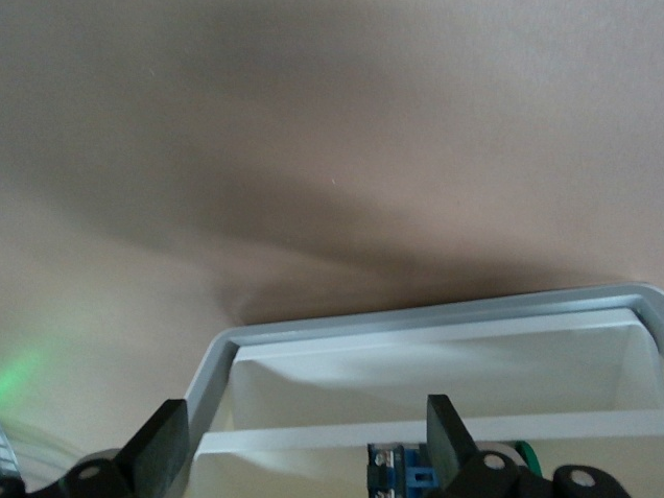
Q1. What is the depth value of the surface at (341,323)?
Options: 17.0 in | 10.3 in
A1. 10.3 in

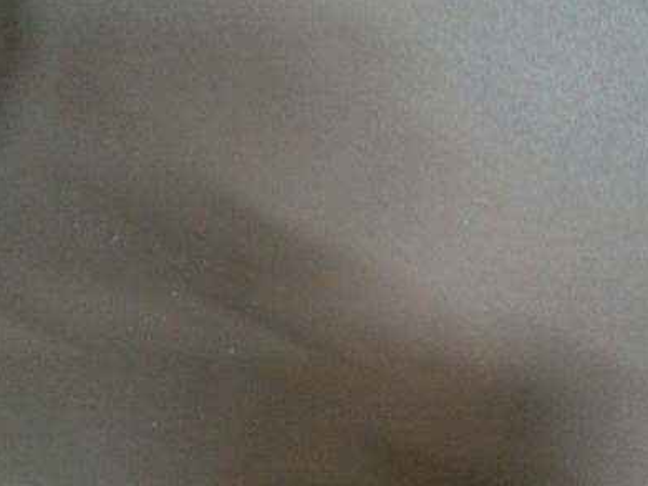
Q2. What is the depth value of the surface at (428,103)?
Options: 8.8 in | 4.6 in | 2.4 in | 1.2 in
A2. 8.8 in

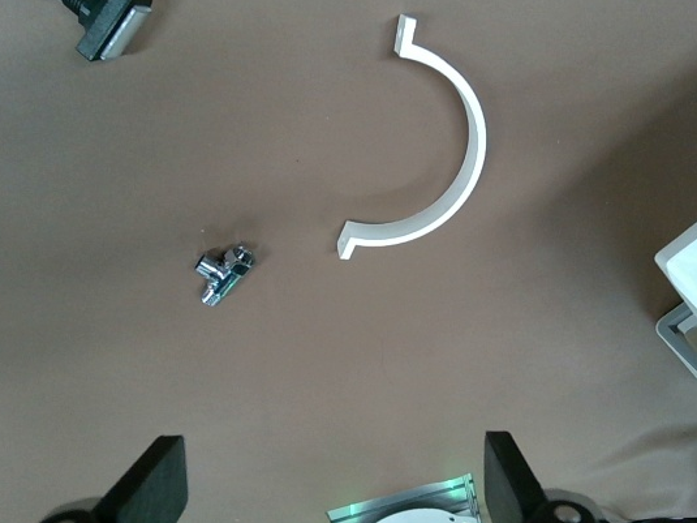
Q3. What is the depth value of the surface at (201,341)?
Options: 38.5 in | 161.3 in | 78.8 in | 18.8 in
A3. 18.8 in

